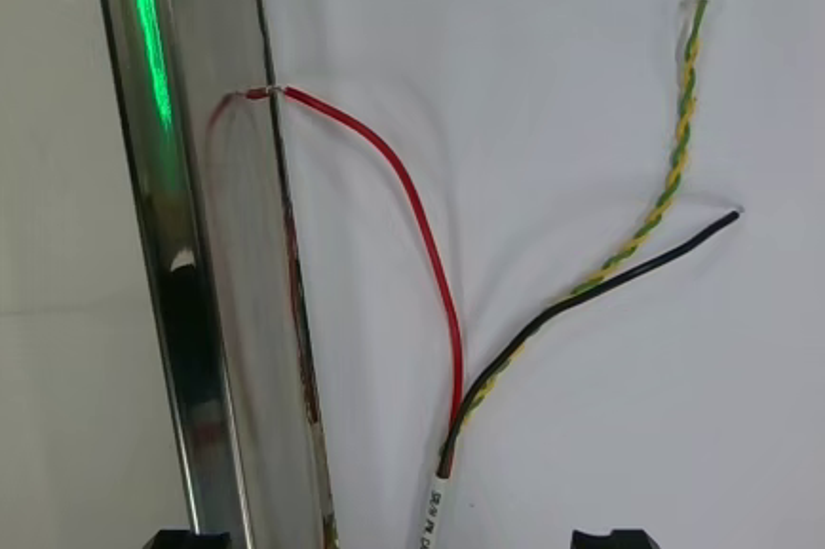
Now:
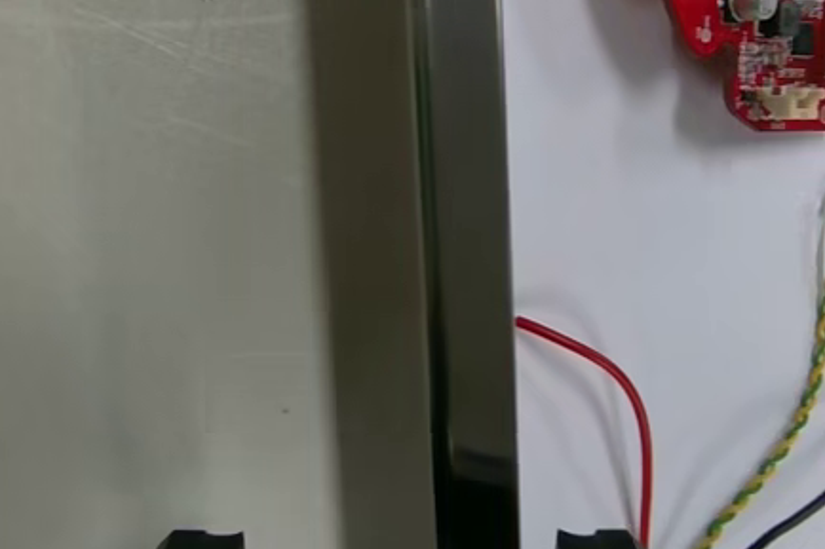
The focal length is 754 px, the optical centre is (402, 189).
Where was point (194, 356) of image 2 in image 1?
out of view
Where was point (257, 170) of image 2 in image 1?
out of view
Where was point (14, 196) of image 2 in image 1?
out of view
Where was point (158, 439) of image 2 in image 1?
out of view
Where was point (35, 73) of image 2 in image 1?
out of view
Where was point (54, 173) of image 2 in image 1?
out of view
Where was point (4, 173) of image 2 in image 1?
out of view
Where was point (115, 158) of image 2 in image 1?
out of view
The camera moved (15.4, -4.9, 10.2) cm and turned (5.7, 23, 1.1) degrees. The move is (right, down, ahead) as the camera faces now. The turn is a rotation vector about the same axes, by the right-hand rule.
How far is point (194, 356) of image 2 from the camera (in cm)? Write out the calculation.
In image 1: out of view, so can't triangulate
Depth ~ 11.4 cm
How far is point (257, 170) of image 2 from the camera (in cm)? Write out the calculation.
In image 1: out of view, so can't triangulate
Depth ~ 11.5 cm
